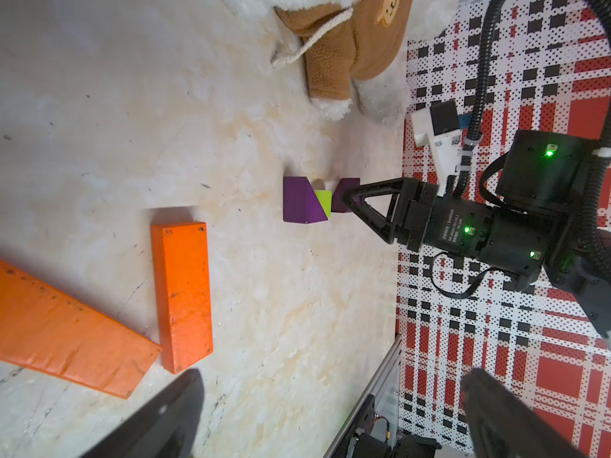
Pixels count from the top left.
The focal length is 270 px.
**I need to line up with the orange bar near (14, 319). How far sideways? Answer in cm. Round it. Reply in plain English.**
To be in line with the orange bar near (14, 319), the fingertips should slide 13 centimeters left.

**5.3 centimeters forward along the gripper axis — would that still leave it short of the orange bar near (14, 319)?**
no

